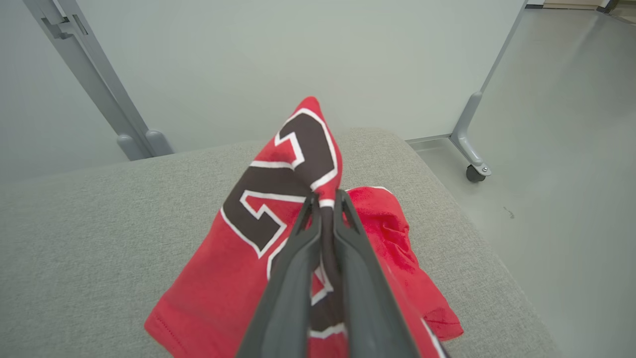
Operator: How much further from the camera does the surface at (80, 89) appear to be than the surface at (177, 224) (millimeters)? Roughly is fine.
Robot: Approx. 228 mm.
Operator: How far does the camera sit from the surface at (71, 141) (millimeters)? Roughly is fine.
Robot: Approx. 573 mm.
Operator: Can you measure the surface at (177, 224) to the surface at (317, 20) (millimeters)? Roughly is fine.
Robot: Approx. 497 mm.
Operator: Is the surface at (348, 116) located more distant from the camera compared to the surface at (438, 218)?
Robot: Yep.
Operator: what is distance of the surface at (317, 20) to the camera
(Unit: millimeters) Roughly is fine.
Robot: Approx. 531 mm.
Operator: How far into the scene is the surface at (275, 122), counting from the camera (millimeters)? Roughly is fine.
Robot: Approx. 675 mm.
